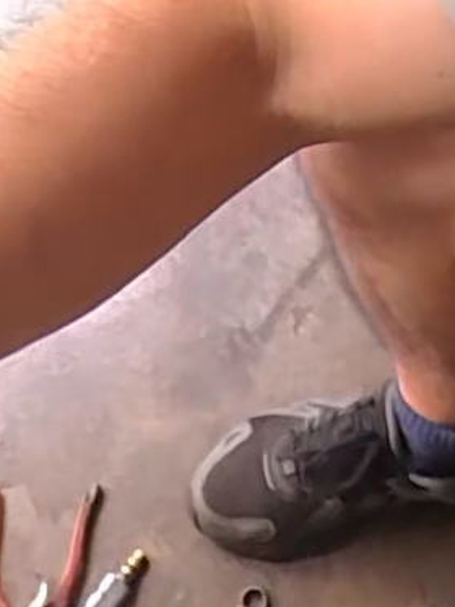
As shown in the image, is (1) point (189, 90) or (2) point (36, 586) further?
(2) point (36, 586)

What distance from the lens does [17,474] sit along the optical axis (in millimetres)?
764

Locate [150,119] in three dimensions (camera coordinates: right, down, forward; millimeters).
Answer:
(-23, -56, 278)

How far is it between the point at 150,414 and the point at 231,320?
106mm

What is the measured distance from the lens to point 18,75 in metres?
0.263

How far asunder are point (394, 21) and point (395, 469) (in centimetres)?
43.8

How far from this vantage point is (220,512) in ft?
2.326

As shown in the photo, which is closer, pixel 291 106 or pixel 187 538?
pixel 291 106

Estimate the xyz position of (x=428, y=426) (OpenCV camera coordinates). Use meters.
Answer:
(0.133, 0.081, 0.616)

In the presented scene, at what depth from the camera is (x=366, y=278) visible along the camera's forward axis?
43.0 cm

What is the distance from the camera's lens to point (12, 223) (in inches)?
10.60

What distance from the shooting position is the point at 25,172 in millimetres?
265

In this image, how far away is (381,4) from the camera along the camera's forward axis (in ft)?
0.837

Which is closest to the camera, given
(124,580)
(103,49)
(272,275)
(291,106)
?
(103,49)

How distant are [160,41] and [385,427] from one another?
1.399ft

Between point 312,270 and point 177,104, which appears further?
point 312,270

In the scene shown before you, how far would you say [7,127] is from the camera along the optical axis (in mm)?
262

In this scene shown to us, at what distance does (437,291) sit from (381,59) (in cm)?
15.1

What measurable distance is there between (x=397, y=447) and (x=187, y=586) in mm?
216

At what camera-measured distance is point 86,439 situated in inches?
30.40

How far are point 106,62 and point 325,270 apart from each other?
588 millimetres

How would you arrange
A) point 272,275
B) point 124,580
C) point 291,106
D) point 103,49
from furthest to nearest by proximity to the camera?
point 272,275, point 124,580, point 291,106, point 103,49

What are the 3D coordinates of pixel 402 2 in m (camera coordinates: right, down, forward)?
(0.048, -0.083, 0.252)
